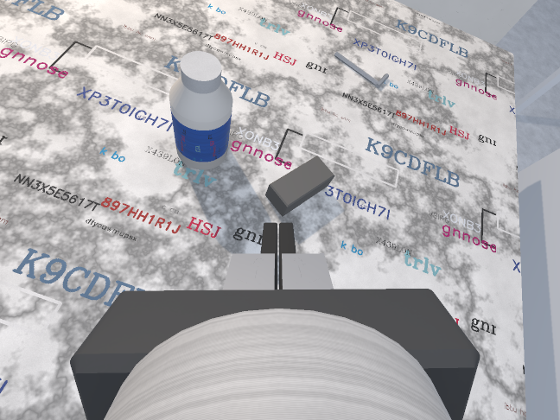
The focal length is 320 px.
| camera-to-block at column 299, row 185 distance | 31.5 cm |
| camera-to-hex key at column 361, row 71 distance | 43.0 cm |
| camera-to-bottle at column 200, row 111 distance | 25.7 cm |
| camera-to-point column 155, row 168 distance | 32.0 cm |
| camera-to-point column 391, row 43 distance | 47.7 cm |
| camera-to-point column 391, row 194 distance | 36.7 cm |
